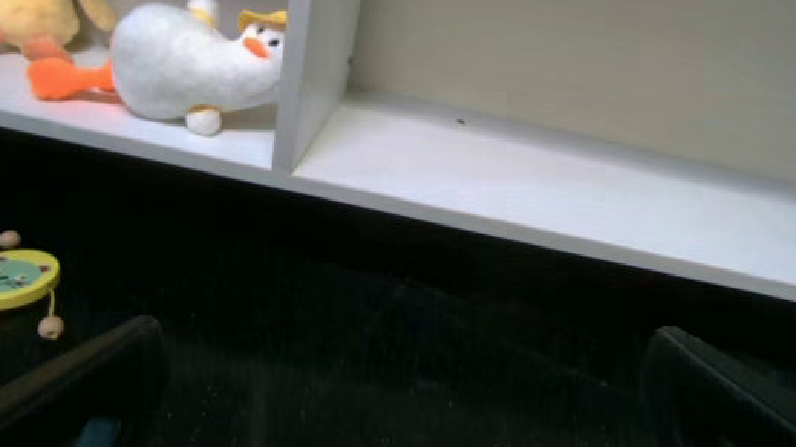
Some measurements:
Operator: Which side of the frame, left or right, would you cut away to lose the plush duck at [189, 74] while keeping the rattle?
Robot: right
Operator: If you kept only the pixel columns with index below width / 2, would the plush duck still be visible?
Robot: yes
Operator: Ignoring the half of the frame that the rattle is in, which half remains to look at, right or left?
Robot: right
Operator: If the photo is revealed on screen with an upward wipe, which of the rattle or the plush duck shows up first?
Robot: the rattle
